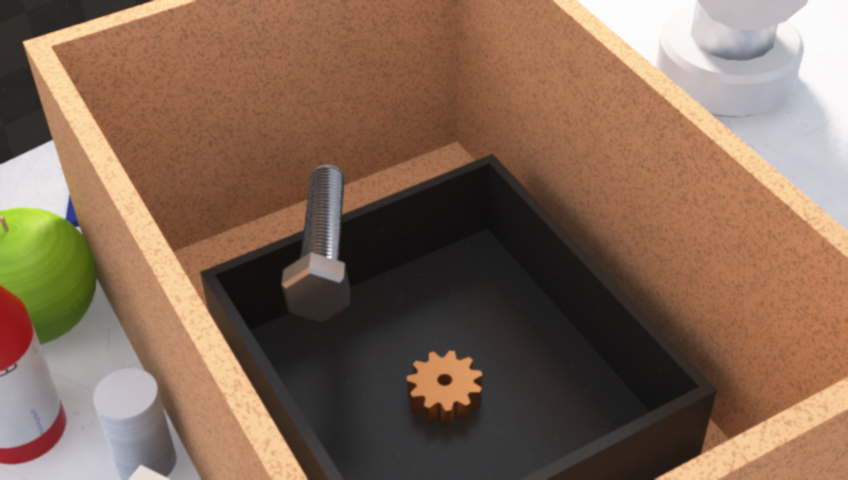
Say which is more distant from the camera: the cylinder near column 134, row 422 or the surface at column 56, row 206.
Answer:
The surface at column 56, row 206.
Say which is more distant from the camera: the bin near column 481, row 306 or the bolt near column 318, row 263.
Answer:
The bin.
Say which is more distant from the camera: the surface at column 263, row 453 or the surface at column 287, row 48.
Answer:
The surface at column 287, row 48.
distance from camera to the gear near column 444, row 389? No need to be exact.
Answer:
64 centimeters or so.
